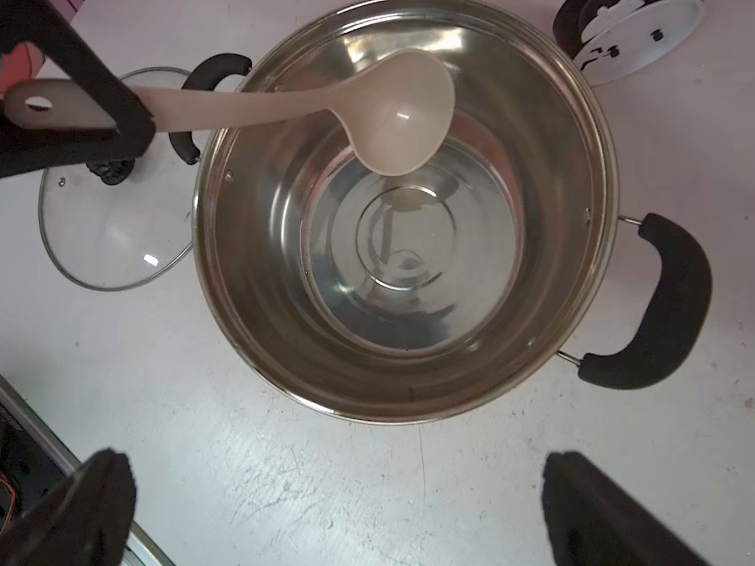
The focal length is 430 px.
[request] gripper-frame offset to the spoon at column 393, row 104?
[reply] Right 34 millimeters, up 23 millimeters, forward 273 millimeters.
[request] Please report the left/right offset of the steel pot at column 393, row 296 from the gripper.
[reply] Right 39 millimeters.
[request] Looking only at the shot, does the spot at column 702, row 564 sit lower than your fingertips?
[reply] Yes.
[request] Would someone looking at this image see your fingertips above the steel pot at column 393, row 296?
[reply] No.
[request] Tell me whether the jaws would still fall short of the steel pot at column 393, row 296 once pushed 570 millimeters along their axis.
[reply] No.
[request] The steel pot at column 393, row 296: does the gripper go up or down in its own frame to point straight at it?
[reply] Down.
